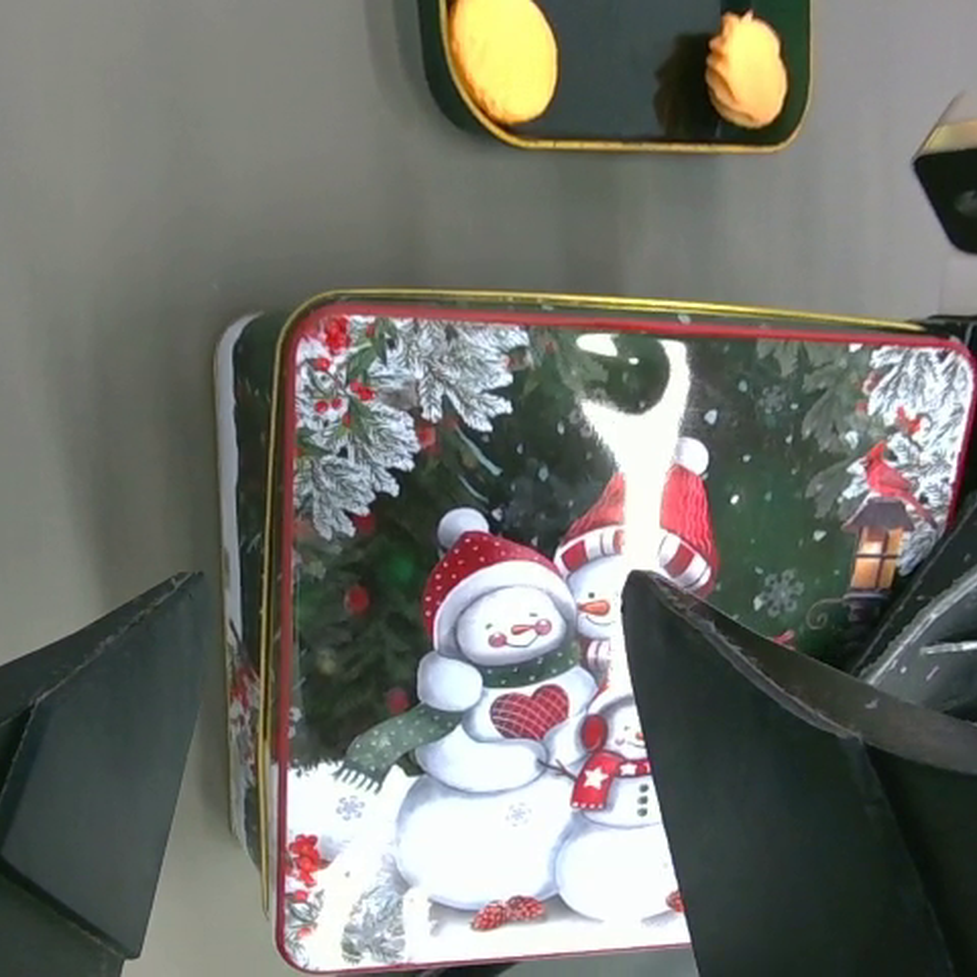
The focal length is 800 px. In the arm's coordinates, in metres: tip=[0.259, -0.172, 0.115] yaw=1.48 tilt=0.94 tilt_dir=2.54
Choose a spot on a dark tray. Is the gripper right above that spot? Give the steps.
Dark tray: at (627, 55)
Where the gripper would land: (353, 572)
Error right in the picture ~ 0.150 m
Error up in the picture ~ 0.164 m
Picture right, in the arm's axes = (cos(yaw), sin(yaw)) = (cos(1.48), sin(1.48)) = (0.091, 0.996)
Picture up, in the arm's axes = (-sin(yaw), cos(yaw)) = (-0.996, 0.091)
Move = error right * picture right + error up * picture up = 0.150 * (0.091, 0.996) + 0.164 * (-0.996, 0.091) = (-0.150, 0.164) m
Goal = tip + move = (0.259, -0.172) + (-0.150, 0.164) = (0.109, -0.008) m
Distance to move = sqrt((-0.150)**2 + 0.164**2) = 0.222 m
Lined up (within 0.02 m)? 0.222 >= 0.02, so no
